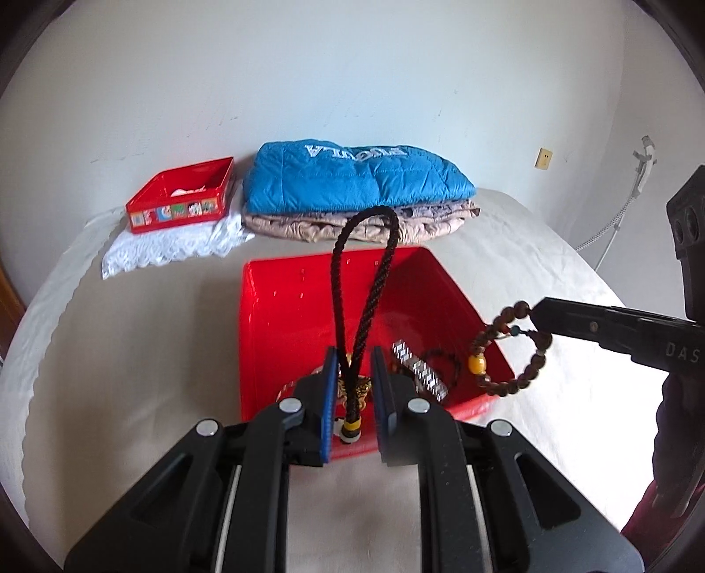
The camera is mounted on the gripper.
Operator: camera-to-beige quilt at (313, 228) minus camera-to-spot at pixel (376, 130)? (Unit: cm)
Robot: -18
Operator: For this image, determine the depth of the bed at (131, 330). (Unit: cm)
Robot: 29
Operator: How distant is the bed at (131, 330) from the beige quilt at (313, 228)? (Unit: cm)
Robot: 35
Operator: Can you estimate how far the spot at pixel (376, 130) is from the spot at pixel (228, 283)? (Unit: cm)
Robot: 58
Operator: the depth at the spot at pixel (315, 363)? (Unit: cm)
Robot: 30
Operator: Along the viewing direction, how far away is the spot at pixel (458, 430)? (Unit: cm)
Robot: 6
